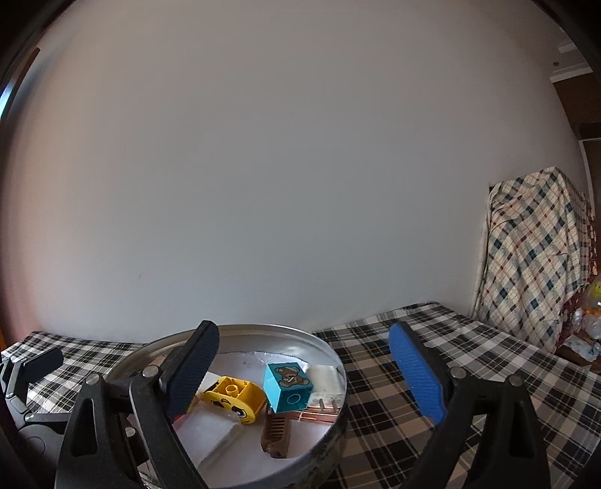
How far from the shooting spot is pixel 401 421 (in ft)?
0.584

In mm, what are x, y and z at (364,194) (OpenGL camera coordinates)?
(121, 124, -424)

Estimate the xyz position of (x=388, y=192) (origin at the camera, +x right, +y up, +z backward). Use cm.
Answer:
(17.4, 13.3, -43.3)

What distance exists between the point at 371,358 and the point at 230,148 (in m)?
0.424

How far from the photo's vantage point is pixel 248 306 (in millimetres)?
412

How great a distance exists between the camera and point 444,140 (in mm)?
442

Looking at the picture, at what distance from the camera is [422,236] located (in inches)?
18.16

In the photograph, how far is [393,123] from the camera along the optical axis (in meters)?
0.413

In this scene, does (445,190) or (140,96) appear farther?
(445,190)

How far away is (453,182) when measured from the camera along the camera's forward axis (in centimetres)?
46.2

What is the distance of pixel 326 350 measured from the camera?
0.823 ft

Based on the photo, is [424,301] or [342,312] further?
[424,301]

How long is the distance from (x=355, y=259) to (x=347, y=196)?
0.396 feet

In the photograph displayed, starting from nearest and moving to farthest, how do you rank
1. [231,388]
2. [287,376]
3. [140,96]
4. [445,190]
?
1. [287,376]
2. [231,388]
3. [140,96]
4. [445,190]

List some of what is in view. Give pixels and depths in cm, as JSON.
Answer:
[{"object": "brown comb", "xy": [276, 432], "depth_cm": 16.5}, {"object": "turquoise bear brick", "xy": [287, 381], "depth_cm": 17.5}, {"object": "round metal tin", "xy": [331, 357], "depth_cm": 23.7}, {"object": "plaid tablecloth", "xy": [469, 357], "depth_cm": 25.4}, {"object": "yellow toy brick", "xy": [235, 396], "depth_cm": 19.6}]

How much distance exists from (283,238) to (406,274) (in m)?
0.274

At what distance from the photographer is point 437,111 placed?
0.427 metres

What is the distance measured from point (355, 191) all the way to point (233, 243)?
9.66 inches
